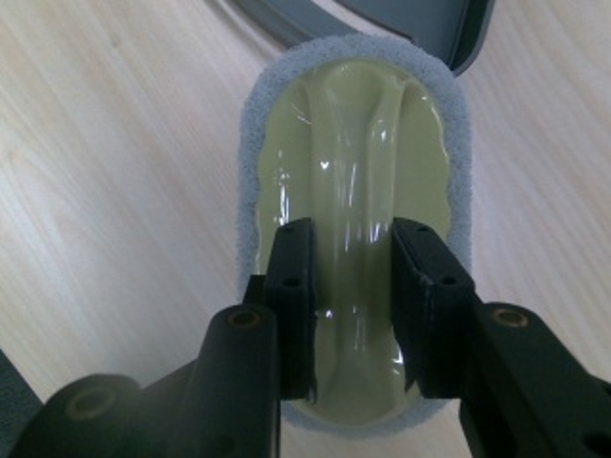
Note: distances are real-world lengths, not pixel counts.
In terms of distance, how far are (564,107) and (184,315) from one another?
0.240 m

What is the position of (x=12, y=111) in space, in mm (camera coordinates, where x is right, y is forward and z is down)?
(-154, 221, -62)

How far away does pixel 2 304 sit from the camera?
0.232 meters

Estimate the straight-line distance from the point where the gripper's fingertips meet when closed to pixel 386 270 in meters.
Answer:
0.014

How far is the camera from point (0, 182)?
225 millimetres

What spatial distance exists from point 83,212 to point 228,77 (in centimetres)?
10.7

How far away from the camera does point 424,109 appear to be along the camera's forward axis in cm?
11.6

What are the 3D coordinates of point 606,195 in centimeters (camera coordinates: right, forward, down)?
(17.0, 22.9, -1.9)

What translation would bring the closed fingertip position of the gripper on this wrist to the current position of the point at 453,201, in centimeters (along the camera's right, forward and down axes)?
(3.1, 0.6, -1.4)

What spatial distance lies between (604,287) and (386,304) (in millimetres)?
204

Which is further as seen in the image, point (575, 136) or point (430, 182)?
point (575, 136)

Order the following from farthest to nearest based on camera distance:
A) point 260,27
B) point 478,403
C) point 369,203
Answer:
point 260,27
point 369,203
point 478,403

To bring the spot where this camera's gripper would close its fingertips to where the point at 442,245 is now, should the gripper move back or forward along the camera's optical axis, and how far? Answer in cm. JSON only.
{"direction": "back", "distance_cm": 2.2}

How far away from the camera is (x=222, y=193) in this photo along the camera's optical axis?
22.7cm

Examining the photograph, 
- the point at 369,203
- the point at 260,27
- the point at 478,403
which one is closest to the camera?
the point at 478,403

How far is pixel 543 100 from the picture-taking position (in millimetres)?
222

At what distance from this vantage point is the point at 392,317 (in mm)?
100

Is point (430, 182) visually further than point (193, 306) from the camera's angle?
No

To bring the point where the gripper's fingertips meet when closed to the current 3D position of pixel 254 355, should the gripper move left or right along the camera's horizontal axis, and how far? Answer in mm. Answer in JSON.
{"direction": "left", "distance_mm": 19}

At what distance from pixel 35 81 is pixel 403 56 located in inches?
7.86

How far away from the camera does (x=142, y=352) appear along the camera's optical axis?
0.236m

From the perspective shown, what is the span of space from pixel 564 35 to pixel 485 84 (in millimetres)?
49

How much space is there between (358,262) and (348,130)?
0.112 ft

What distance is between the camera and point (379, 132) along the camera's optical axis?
0.107 metres

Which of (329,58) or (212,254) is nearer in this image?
(329,58)

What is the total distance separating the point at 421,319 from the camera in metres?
0.079

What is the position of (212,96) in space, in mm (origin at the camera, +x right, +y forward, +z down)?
(-49, 221, -70)
